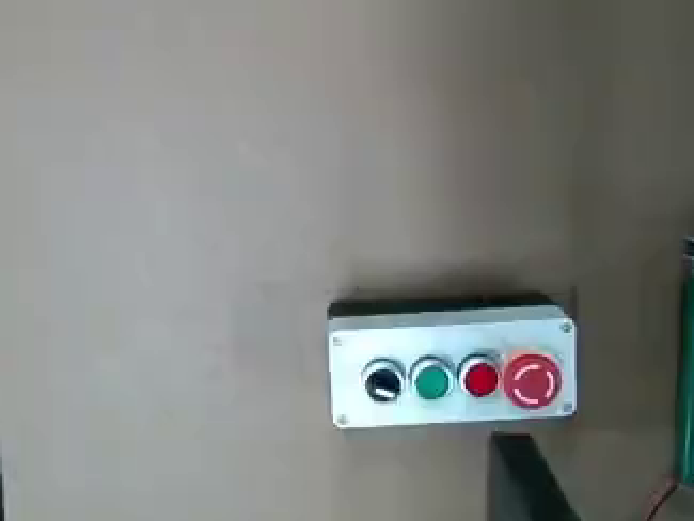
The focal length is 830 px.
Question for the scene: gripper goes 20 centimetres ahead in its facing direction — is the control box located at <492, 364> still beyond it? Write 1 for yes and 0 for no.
1
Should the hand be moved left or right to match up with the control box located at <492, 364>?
right
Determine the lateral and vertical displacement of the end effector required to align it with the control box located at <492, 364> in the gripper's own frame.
13.6 centimetres right; 12.6 centimetres down
